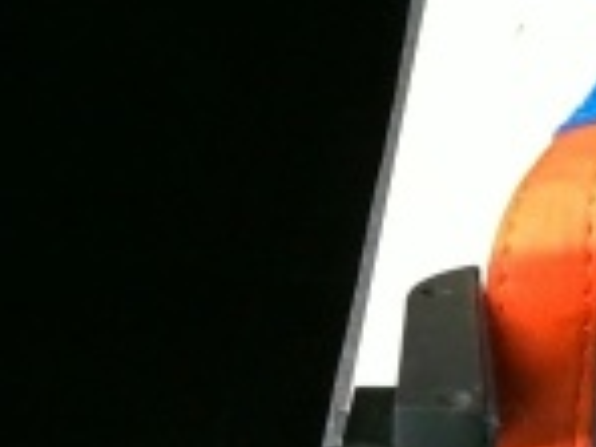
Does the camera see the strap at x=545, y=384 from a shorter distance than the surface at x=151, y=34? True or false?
true

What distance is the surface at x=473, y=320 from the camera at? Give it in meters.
About 0.092 meters.

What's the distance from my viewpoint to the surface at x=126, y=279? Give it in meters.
1.248 meters or so.

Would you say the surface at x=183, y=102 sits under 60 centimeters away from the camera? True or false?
false

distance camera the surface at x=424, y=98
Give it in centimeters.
The camera is 65.0 centimeters from the surface at x=424, y=98.

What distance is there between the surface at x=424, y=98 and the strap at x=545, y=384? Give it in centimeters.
My estimate is 56.4 centimeters.

